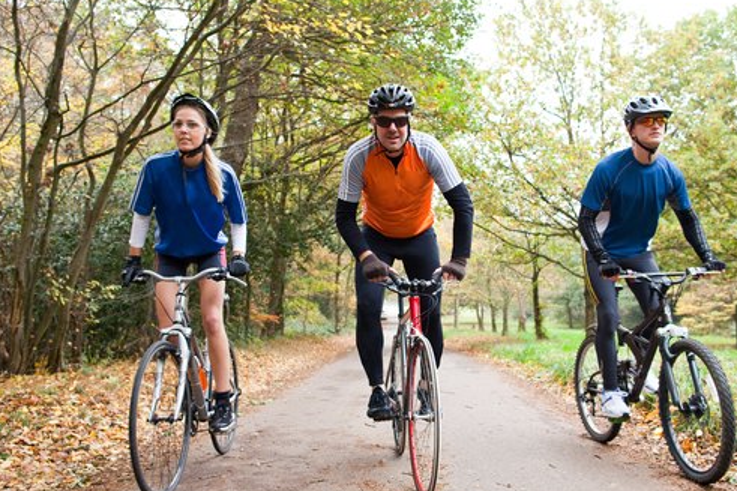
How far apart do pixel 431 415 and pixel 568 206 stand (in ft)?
47.5

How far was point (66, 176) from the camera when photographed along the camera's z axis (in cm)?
1256

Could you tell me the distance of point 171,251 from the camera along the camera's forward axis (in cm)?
431

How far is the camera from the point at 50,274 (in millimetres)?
8710

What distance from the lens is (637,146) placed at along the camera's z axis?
14.6ft

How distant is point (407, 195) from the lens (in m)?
4.18

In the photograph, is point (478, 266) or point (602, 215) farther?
point (478, 266)

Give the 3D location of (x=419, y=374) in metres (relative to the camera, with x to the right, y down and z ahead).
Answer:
(0.31, 0.78, 3.79)

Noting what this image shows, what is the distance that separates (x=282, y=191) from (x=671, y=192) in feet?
45.8

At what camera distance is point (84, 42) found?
1007cm

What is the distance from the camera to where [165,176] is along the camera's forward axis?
4.22m

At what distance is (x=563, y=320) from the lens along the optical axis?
154 feet

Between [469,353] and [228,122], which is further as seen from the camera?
[469,353]

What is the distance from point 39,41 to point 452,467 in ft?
33.6

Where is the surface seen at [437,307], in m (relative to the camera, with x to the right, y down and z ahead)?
(0.46, 0.41, 4.17)

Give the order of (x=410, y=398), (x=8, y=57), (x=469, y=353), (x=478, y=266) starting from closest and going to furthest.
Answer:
(x=410, y=398), (x=8, y=57), (x=469, y=353), (x=478, y=266)

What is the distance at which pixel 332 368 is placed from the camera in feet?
43.1

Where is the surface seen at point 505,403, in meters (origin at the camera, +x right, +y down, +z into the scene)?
(1.61, 1.85, 7.33)

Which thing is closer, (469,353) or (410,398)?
(410,398)

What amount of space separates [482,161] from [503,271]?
40.3ft

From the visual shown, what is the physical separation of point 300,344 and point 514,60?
35.0ft

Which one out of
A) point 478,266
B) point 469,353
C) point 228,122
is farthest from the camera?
point 478,266

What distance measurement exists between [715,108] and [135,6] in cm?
1466
